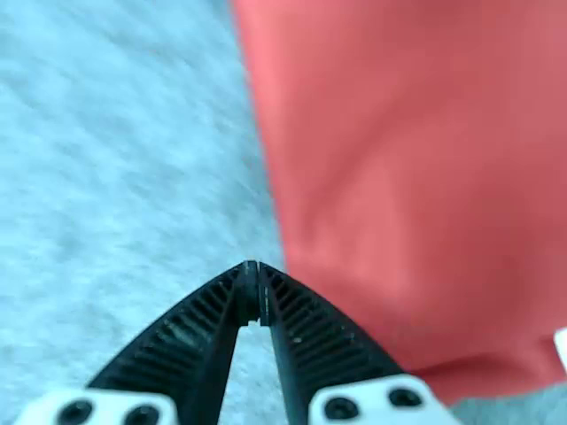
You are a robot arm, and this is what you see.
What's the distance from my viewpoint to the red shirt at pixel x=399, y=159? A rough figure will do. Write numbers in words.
Sixteen centimetres
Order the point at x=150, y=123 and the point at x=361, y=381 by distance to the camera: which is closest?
The point at x=361, y=381
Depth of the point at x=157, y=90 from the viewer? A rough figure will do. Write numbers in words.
Sixteen centimetres
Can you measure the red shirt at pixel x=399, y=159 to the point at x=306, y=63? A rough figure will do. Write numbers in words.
Five centimetres
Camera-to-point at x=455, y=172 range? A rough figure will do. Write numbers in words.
Sixteen centimetres
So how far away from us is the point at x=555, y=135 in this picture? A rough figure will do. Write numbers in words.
Sixteen centimetres
